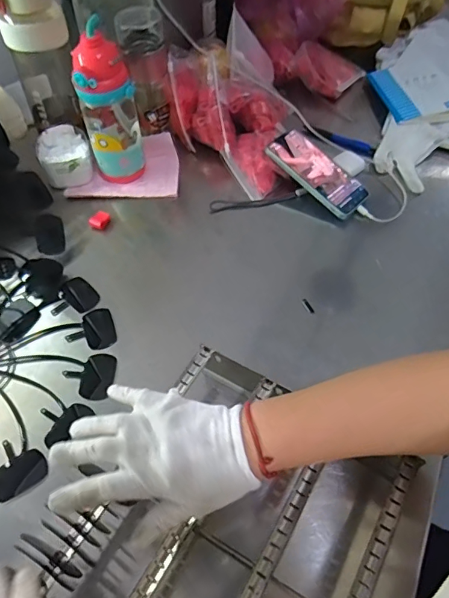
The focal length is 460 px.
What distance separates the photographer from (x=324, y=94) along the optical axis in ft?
2.736

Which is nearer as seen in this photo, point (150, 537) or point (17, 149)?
point (150, 537)

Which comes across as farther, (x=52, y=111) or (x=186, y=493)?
(x=52, y=111)

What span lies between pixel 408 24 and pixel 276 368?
0.727 meters

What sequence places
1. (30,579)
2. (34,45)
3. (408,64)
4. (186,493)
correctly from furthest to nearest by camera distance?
(408,64) → (34,45) → (186,493) → (30,579)

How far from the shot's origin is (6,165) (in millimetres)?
689

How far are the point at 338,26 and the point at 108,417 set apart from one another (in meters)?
0.851

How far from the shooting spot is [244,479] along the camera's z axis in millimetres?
366

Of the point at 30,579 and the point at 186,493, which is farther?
the point at 186,493

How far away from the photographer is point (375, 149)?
30.00 inches

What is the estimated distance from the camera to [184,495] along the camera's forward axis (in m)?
0.364

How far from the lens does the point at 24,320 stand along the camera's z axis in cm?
61.3

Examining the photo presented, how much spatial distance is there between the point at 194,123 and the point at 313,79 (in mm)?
254

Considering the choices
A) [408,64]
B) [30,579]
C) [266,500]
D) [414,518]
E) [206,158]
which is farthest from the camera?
[408,64]

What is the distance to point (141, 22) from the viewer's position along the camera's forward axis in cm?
62.7

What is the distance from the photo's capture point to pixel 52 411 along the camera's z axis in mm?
517

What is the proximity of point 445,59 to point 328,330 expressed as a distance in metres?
0.540

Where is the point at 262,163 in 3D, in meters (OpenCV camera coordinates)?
(0.057, -0.203, 0.697)

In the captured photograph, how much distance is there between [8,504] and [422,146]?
75.6 cm

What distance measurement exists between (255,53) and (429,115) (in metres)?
0.317

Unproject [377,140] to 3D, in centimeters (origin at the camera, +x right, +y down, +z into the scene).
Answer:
(26.1, -27.1, 79.1)

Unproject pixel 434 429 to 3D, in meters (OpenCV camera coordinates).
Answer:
(0.164, 0.102, 0.358)

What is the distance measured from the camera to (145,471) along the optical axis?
37.0 cm
